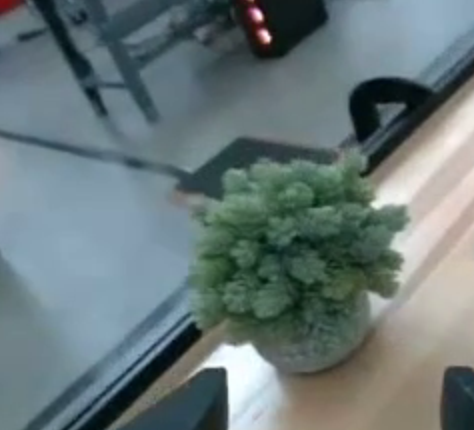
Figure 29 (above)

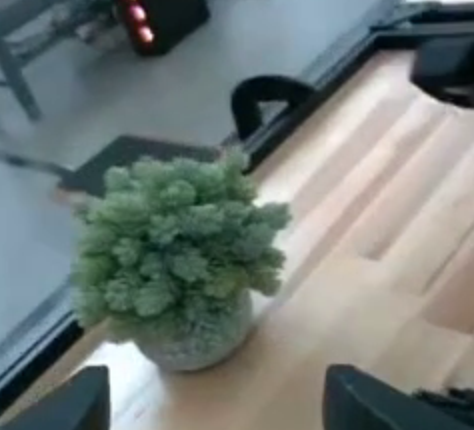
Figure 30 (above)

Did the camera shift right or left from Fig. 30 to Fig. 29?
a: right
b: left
b
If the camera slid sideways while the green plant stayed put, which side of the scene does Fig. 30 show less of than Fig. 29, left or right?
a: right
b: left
b
